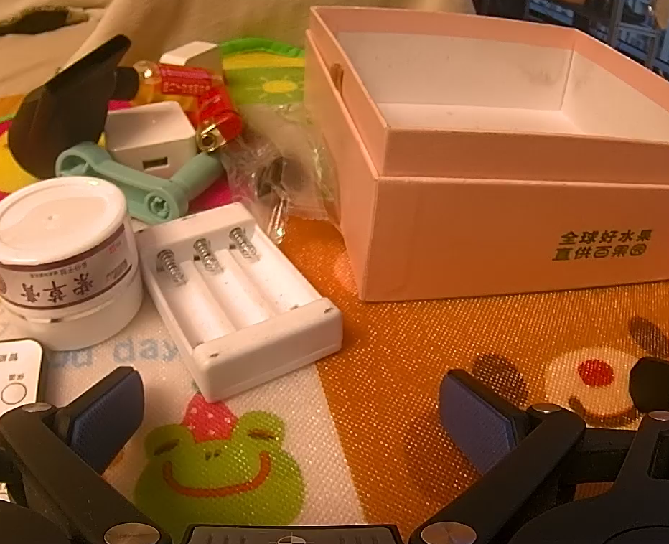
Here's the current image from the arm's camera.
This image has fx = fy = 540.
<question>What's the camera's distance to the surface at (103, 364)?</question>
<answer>16.2 centimeters</answer>
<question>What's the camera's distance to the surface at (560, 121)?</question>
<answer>35.4 centimeters</answer>
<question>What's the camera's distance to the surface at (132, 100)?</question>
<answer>27.6 centimeters</answer>
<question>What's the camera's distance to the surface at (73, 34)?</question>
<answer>74.8 centimeters</answer>
